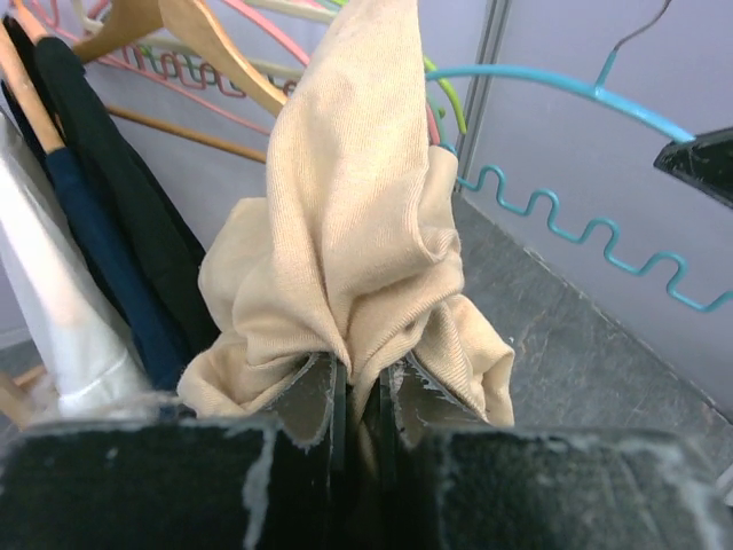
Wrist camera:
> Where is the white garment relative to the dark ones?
The white garment is to the left of the dark ones, at the left edge of the photo.
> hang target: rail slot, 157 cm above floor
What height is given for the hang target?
The hang target is given as 157 cm above the floor.
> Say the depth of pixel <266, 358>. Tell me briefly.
About 119 millimetres.
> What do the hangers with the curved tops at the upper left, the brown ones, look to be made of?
They look like they're made of wood.
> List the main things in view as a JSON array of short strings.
["beige fabric", "black gripper", "blue hanger", "wooden hangers", "pink hanger", "green hanger", "white garment", "dark garments", "grey floor"]
